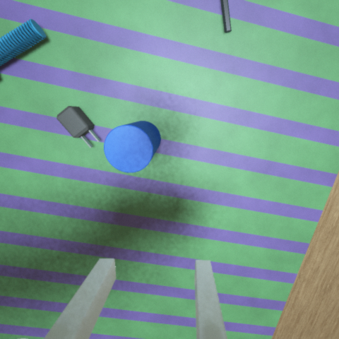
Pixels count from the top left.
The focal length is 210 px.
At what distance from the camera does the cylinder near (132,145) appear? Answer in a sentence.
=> The cylinder near (132,145) sits about 203 mm away.
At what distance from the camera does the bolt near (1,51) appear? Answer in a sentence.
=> The bolt near (1,51) sits about 248 mm away.
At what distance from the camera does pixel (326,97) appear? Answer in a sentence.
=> Pixel (326,97) sits about 258 mm away.
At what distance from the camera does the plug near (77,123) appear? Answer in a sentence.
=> The plug near (77,123) sits about 261 mm away.
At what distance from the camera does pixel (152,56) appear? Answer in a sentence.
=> Pixel (152,56) sits about 259 mm away.
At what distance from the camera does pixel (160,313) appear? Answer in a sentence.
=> Pixel (160,313) sits about 365 mm away.
